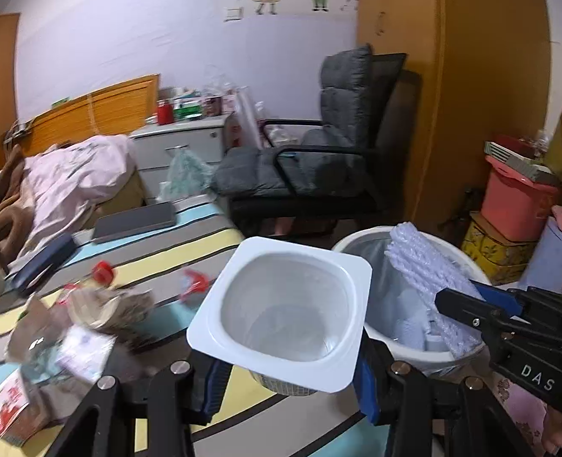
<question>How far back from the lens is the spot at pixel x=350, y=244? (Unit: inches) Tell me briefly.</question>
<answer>Around 14.1 inches.</answer>
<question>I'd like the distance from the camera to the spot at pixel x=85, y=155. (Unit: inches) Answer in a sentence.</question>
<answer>The camera is 33.0 inches from the spot at pixel x=85, y=155.</answer>
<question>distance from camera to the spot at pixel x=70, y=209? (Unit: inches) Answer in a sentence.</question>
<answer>Its depth is about 24.7 inches.</answer>
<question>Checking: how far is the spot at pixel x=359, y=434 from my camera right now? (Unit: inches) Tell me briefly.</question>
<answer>Depth: 5.7 inches.</answer>
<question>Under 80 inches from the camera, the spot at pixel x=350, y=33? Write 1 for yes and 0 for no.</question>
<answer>1</answer>
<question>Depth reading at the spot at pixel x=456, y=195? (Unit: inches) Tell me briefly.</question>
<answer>Looks like 26.9 inches.</answer>
